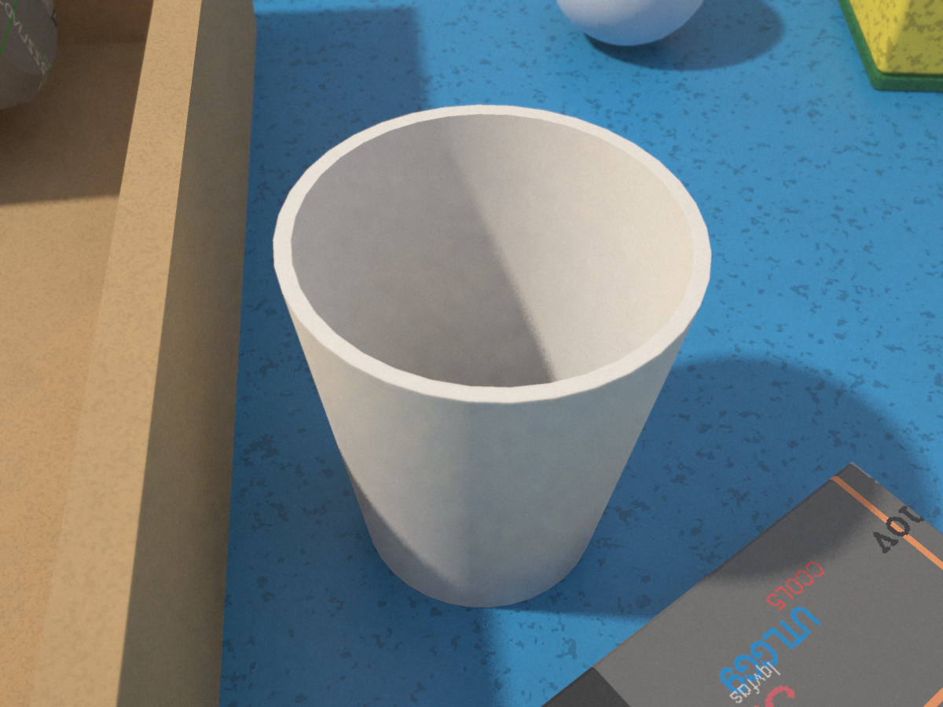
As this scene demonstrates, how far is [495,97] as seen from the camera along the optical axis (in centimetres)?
36.0

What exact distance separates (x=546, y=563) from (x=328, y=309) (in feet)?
0.225

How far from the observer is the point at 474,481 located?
185 millimetres

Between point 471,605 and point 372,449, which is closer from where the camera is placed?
point 372,449

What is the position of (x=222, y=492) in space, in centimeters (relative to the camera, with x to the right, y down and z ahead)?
(-5.5, 3.1, 24.1)

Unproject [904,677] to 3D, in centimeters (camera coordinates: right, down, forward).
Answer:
(8.0, 6.0, 20.0)

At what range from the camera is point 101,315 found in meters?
0.187

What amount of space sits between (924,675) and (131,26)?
1.021 feet

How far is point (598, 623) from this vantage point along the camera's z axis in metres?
0.232

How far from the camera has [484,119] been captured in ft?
0.698

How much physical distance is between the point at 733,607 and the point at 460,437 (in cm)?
7.3

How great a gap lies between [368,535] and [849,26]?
0.878ft

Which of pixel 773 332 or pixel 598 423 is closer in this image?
pixel 598 423

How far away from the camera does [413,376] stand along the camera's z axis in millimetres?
167

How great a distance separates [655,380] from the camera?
0.182 meters

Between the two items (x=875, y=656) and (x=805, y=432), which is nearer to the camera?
(x=875, y=656)

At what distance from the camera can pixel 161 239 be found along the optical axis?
0.200 meters
